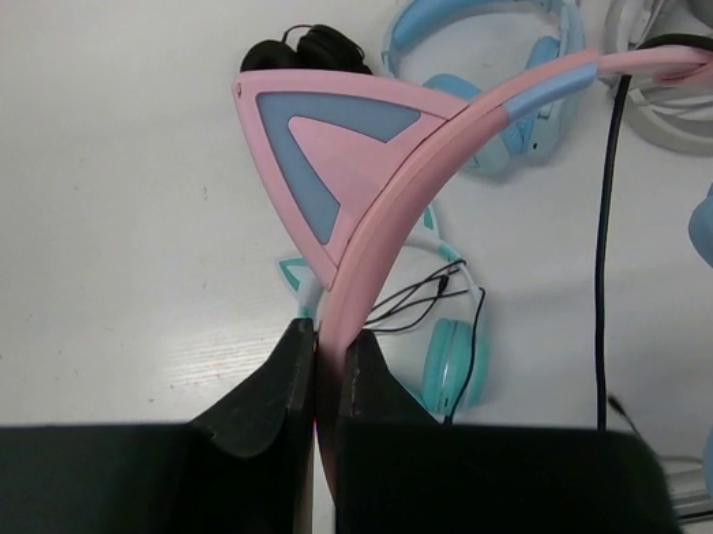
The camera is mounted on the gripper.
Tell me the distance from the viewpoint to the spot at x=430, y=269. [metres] Approximately 0.551 m.
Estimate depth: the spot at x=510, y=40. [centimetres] Approximately 59.2 cm.
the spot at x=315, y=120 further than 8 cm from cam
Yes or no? Yes.
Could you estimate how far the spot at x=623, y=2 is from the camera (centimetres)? Approximately 51.3 cm.
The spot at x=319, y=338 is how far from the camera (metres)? Approximately 0.127 m.
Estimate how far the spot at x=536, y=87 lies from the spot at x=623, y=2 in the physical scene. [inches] Approximately 19.7 in.
